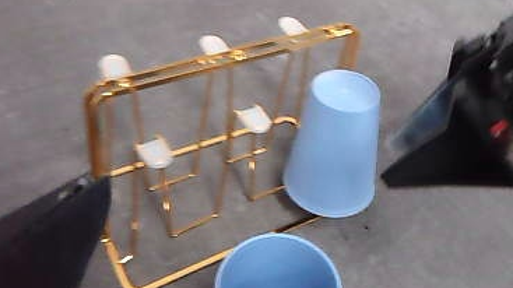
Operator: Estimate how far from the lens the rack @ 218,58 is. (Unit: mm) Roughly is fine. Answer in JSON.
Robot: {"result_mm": 488}
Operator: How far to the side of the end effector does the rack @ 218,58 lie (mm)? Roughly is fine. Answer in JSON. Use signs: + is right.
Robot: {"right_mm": -72}
